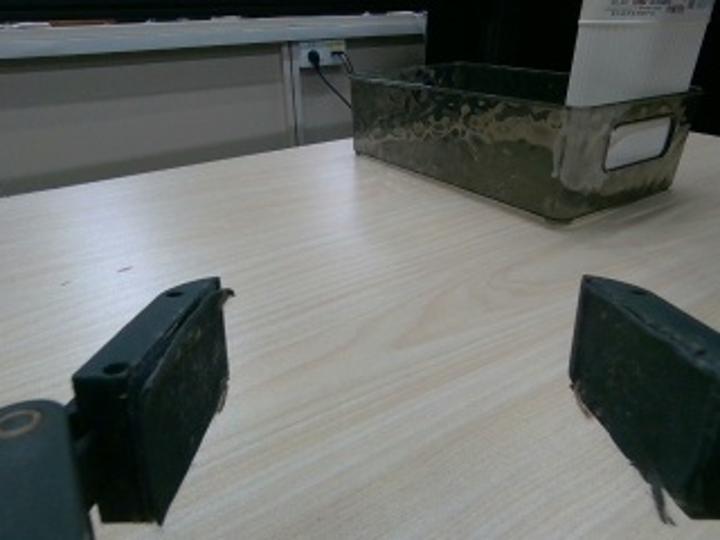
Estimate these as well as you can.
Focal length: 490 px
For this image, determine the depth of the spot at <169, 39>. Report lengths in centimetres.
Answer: ~140.7 cm
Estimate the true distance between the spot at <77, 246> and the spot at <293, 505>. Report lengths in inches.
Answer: ~10.2 in
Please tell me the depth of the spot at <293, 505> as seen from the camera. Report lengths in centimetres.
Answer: ~15.6 cm
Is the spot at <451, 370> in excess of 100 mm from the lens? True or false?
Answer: True
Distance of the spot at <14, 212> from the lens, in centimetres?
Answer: ~38.6 cm
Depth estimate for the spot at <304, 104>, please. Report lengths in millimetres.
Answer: ~1717 mm
